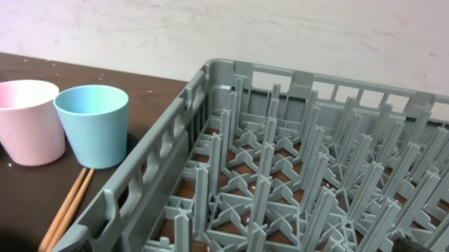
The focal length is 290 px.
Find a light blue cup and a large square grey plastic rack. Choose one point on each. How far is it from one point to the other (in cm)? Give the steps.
Light blue cup: at (90, 106), depth ~ 35.4 cm
Large square grey plastic rack: at (287, 172), depth ~ 38.0 cm
Gap in the image plane ~ 26.1 cm
Depth gap = 38.0 - 35.4 = 2.6 cm
Distance = sqrt(gap in the image plane**2 + depth gap**2) = sqrt(26.1**2 + 2.6**2) = 26.2 cm
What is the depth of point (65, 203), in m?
0.297
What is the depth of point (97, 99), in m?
0.354
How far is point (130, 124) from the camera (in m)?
0.449
